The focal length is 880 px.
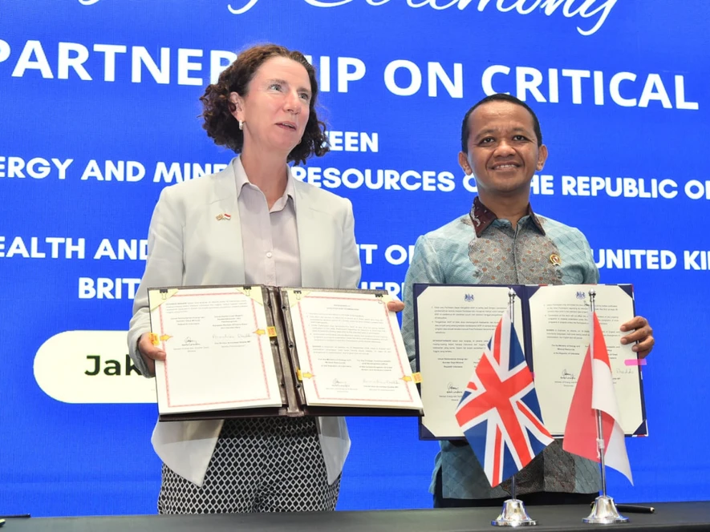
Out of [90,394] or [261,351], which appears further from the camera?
[90,394]

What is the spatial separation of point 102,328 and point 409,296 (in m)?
1.55

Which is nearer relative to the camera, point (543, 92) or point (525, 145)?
point (525, 145)

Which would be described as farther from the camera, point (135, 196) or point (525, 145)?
point (135, 196)

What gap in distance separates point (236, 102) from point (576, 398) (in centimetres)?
125

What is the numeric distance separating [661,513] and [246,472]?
97 centimetres

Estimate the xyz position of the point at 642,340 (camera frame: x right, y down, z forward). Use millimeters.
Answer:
(775, 200, 2363)

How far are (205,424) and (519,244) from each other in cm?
109

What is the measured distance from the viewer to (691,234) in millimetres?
4174

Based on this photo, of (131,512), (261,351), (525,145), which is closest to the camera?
(261,351)

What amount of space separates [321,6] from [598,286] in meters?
2.23

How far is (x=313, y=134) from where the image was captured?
2600mm

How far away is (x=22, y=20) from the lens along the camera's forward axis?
373 centimetres

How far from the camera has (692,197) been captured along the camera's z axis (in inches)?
165

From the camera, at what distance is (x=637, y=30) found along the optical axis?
4.30m

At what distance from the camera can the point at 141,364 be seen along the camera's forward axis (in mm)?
2206

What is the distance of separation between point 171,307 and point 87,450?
5.40 feet

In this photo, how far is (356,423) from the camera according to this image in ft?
12.3

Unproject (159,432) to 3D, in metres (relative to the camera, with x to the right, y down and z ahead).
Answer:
(-0.49, 0.42, 2.21)

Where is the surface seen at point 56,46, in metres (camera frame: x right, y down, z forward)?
(-1.26, -0.93, 3.75)

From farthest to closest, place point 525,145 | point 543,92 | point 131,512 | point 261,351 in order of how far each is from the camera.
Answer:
1. point 543,92
2. point 131,512
3. point 525,145
4. point 261,351

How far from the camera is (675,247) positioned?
4.15m

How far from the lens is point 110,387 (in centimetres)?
358
